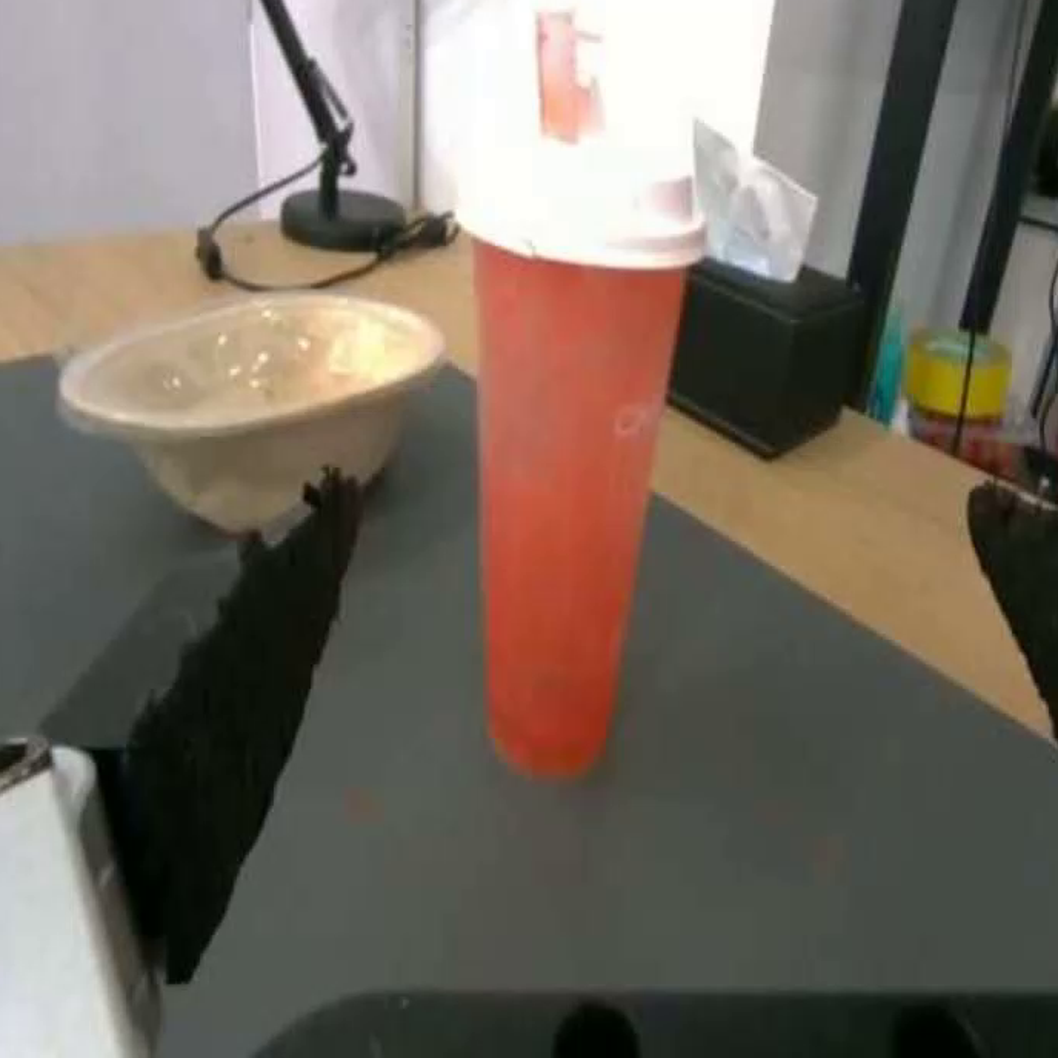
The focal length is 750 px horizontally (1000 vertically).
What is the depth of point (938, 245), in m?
1.13
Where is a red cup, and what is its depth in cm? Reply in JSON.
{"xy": [577, 337], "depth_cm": 24.4}
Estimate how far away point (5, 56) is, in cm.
99.8
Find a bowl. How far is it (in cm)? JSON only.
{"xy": [260, 363], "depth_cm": 49.0}
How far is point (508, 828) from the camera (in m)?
0.33
